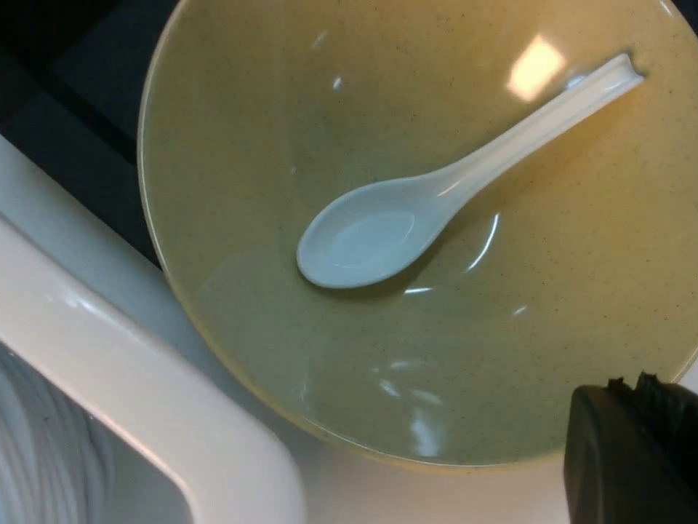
Of point (x=286, y=324) and point (x=9, y=490), is the latter farther from the camera? (Y/N) N
Of point (x=209, y=236) and point (x=531, y=316), is the latter farther from the camera? (Y/N) Y
Of point (x=118, y=60) and point (x=140, y=217), is the latter farther from the camera? (Y/N) N
So how far is point (x=9, y=490) from point (x=209, y=236)? 106 mm
How far is point (x=531, y=316) located from point (x=118, y=60)? 225 mm
depth from camera for point (x=435, y=244) 309 mm
Estimate how far point (x=435, y=244) lies from point (x=286, y=324) in the physical scene. 90 mm
